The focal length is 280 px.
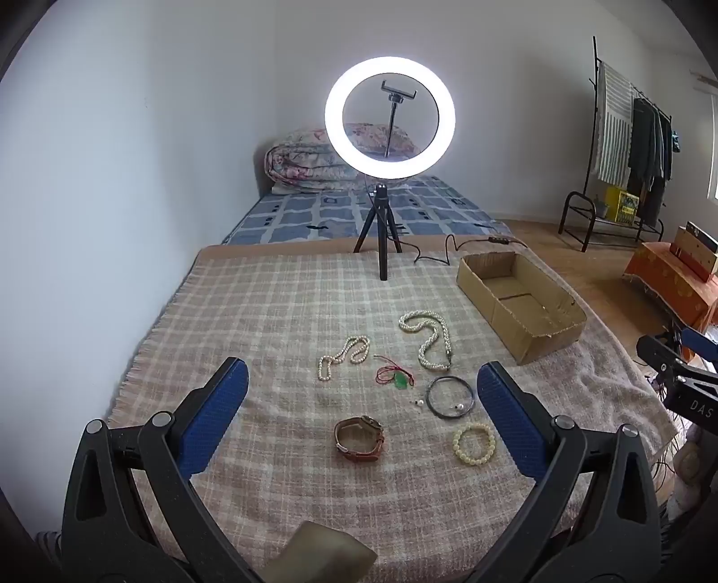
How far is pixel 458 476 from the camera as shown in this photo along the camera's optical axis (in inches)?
9.78

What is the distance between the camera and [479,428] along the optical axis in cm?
30.0

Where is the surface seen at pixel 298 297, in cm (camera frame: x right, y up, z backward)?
(-12.1, -2.9, -54.2)

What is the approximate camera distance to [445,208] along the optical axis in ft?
3.638

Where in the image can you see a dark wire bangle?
(449, 397)

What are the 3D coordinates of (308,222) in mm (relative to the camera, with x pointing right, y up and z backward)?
(-174, 209, -926)

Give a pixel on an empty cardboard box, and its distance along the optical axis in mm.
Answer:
[521,305], 504 mm

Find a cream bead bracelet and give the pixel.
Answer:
(475, 443)

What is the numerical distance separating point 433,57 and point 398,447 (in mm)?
1976

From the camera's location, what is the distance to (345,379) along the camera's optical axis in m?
0.378

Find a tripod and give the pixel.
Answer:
(389, 117)

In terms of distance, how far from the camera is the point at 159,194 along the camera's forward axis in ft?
1.551

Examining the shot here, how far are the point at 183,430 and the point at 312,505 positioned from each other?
0.258 m

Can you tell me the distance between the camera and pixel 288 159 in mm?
1172

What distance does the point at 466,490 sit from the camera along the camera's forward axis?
231mm

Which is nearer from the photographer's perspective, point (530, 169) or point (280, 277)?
point (280, 277)

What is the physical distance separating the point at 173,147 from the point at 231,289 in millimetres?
383

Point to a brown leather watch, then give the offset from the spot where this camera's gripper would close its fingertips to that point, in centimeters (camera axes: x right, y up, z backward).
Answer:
(359, 440), offset (0.0, -15.7, -16.9)

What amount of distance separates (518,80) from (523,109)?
0.749ft

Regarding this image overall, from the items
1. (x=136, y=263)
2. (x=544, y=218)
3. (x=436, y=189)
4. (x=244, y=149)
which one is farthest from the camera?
(x=544, y=218)

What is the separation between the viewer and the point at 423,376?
37.9cm

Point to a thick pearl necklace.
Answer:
(433, 338)

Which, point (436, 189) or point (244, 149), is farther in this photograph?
point (436, 189)
